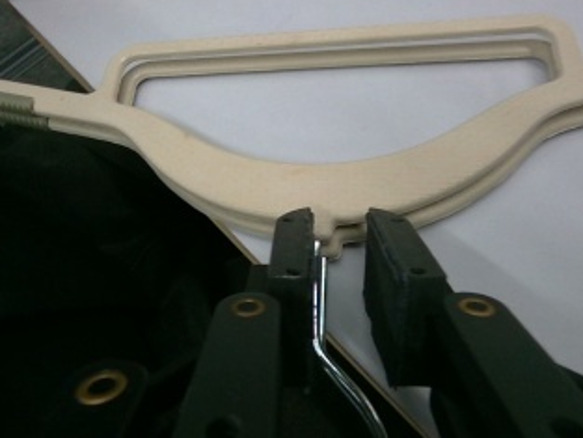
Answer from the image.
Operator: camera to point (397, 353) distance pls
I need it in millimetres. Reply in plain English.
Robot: Looking through the camera, point (397, 353) is about 72 mm away.
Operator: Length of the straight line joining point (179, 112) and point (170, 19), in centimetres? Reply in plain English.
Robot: The distance from point (179, 112) to point (170, 19) is 4.8 cm.
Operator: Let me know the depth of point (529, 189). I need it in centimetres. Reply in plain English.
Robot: The distance between the lens and point (529, 189) is 11.3 cm.
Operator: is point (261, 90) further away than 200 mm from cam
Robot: No
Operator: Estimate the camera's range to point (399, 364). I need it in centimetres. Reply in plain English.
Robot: Along the camera's viewing axis, point (399, 364) is 7.2 cm out.
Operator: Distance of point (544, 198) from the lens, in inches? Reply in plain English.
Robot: From the viewpoint of this photo, point (544, 198) is 4.4 in away.
